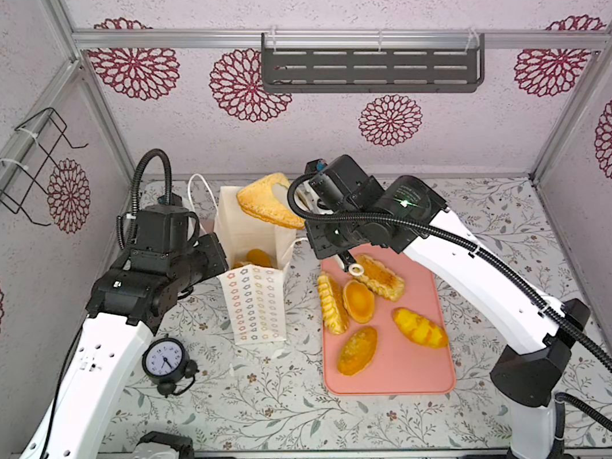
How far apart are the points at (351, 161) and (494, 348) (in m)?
0.61
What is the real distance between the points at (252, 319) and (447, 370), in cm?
41.3
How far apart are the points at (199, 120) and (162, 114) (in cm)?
9.4
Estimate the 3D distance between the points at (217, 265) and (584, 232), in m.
0.95
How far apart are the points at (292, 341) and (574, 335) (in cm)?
59.6
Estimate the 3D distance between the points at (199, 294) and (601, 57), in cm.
107.0
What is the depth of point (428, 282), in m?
1.01
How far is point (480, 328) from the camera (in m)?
0.95
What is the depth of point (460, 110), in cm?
112.5
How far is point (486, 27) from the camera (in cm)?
95.2
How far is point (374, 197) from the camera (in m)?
0.55
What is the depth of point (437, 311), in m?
0.96
